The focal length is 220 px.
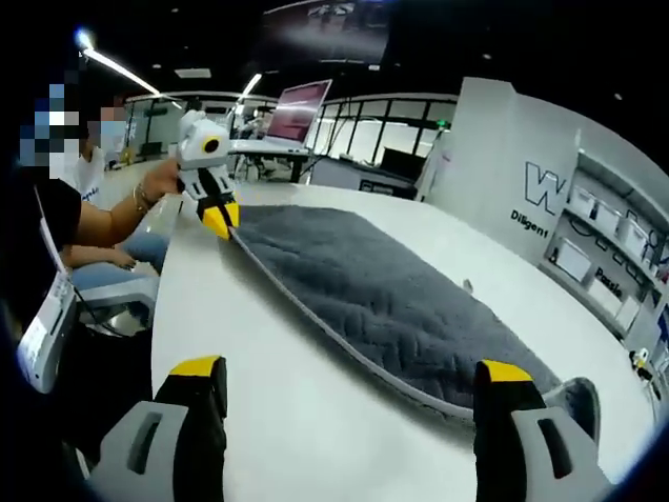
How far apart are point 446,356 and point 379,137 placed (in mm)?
5055

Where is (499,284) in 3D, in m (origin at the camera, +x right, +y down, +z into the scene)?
(0.370, 0.072, 0.400)

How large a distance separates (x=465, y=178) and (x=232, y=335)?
116.29 inches

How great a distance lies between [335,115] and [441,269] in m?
6.335

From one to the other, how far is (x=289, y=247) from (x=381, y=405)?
0.752ft

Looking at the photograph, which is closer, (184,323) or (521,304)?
(184,323)

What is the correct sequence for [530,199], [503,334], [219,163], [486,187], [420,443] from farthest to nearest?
[486,187]
[530,199]
[219,163]
[503,334]
[420,443]

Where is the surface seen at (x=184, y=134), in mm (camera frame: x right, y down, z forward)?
(-218, -170, 235)

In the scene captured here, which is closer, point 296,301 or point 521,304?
point 296,301

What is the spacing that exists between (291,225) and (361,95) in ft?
18.071

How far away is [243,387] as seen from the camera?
127 mm

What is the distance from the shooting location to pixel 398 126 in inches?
155.47

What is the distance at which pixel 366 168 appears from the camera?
256.3 centimetres

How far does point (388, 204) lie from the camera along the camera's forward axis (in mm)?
829

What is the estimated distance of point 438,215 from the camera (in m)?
0.947

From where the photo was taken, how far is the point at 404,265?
0.354 metres

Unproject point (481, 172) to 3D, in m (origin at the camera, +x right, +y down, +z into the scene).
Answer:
(1.781, -1.000, 2.187)

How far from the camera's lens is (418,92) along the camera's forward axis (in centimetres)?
324.6

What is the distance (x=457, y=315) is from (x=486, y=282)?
21.4 cm

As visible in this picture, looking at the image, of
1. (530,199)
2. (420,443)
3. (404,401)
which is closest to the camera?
(420,443)

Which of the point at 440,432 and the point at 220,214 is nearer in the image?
the point at 440,432

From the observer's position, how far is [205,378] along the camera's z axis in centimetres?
6.8

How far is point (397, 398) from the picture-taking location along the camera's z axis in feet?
0.471
